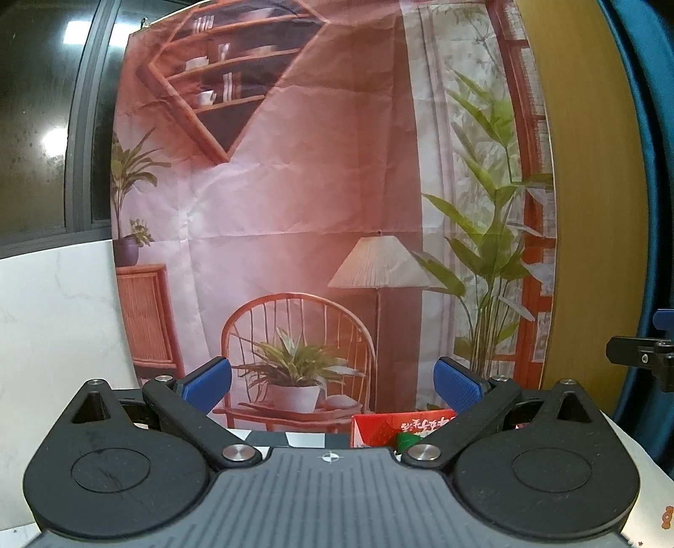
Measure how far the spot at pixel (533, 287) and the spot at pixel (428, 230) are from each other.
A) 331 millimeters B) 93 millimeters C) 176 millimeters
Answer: A)
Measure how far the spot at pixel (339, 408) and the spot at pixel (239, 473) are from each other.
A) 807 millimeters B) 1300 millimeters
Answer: A)
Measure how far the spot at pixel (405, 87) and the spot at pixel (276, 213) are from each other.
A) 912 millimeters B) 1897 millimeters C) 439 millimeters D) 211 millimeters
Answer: C)
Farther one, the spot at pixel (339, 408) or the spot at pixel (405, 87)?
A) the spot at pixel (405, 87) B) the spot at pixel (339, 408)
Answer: B)
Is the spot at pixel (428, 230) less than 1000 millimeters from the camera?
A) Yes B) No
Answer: A)
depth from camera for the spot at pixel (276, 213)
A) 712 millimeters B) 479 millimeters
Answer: A)
